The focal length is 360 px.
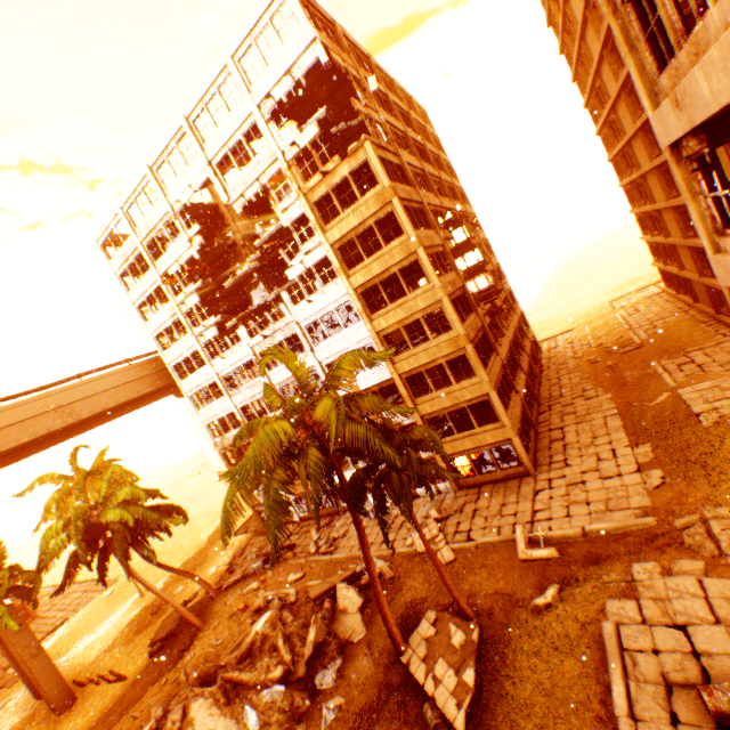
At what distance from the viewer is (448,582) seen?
46.7 feet

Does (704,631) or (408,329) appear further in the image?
(408,329)

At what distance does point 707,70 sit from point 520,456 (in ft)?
64.6

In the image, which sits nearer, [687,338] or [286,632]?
[286,632]

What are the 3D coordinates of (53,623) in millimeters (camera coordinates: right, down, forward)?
(-31650, 26211, 37031)

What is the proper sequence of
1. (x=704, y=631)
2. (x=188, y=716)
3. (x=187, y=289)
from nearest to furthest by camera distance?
(x=704, y=631)
(x=188, y=716)
(x=187, y=289)

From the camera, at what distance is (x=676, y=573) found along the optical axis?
38.1ft

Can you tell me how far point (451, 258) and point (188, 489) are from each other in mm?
73751

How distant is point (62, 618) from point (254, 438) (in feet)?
150

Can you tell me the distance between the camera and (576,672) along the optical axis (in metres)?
10.5

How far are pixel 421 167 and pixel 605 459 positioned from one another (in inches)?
913

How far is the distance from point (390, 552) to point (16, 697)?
1256 inches

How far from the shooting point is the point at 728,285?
7.17 meters

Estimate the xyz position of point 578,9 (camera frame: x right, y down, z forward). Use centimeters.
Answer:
(1614, -2682, 2755)

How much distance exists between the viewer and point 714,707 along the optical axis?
26.2 feet

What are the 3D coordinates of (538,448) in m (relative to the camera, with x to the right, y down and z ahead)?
(11.27, 5.43, 23.64)

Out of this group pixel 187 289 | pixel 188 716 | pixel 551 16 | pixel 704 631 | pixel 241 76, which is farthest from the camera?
pixel 551 16

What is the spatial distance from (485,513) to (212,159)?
91.0ft

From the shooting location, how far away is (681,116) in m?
5.93

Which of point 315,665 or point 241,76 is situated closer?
point 315,665

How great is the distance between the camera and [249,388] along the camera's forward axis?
2925cm

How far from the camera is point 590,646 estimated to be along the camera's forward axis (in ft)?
36.1

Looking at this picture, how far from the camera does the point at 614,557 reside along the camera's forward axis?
14.2 m
